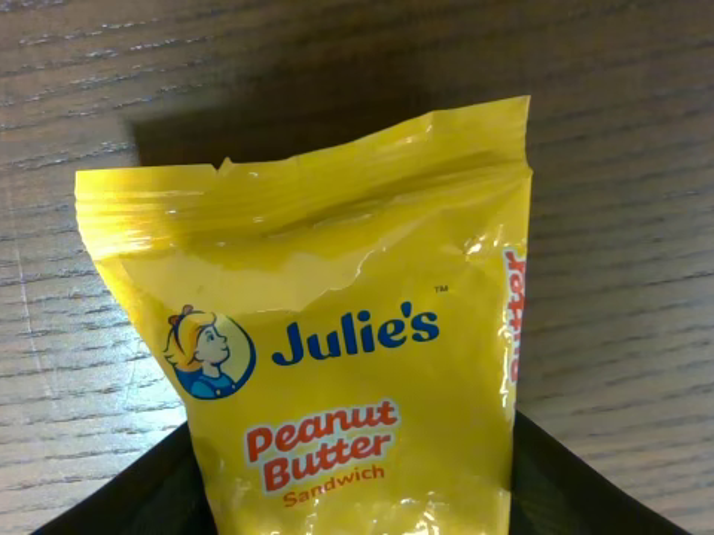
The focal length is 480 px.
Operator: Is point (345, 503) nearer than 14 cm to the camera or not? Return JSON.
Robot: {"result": true}
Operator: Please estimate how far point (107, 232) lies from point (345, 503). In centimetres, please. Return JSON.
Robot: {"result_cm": 5.3}
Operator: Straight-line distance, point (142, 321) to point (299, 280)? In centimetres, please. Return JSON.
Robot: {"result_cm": 2.4}
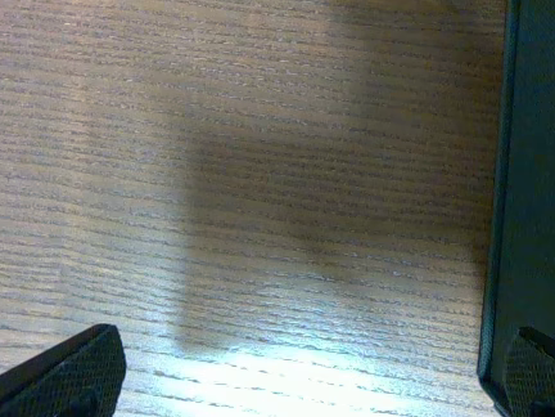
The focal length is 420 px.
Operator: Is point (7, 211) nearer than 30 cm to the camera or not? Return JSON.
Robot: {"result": true}
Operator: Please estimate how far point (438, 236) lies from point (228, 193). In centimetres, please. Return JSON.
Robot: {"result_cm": 7.4}
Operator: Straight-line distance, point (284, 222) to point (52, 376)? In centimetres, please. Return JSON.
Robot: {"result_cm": 8.4}
